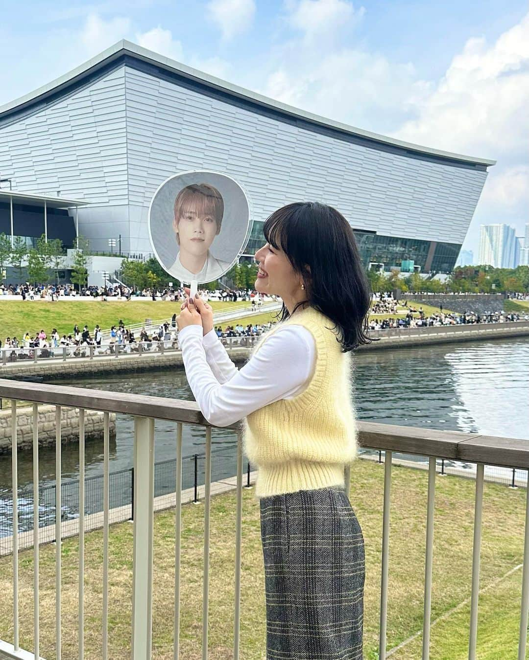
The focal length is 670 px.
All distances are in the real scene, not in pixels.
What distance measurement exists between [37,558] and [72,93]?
78.2 m

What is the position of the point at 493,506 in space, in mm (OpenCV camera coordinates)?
(3561, 2742, 10484)

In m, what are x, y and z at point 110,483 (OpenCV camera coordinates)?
(-2.85, 2.84, 12.51)

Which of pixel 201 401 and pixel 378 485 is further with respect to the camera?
pixel 378 485

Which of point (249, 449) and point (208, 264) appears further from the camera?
point (208, 264)

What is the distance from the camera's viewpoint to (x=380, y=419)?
26391 mm

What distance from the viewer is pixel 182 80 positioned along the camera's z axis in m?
71.6

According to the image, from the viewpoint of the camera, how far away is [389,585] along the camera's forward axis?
701 cm

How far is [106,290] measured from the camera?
47594 millimetres

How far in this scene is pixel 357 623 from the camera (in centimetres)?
169

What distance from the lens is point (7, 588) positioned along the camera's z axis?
547 centimetres

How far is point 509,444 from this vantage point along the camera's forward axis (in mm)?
1566

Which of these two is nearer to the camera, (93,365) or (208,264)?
(208,264)

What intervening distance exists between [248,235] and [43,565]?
5.89m

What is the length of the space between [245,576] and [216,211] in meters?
5.87

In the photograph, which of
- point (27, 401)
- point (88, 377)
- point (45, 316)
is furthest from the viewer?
point (45, 316)

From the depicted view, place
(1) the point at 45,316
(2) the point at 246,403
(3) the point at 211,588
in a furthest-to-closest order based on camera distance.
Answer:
(1) the point at 45,316 → (3) the point at 211,588 → (2) the point at 246,403

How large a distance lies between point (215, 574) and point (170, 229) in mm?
6203

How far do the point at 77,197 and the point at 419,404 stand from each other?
2098 inches

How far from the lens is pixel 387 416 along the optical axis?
2716 cm

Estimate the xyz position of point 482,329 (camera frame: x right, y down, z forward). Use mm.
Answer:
(21175, -48, 65562)

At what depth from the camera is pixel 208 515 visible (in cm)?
206

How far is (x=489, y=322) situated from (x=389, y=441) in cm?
7838
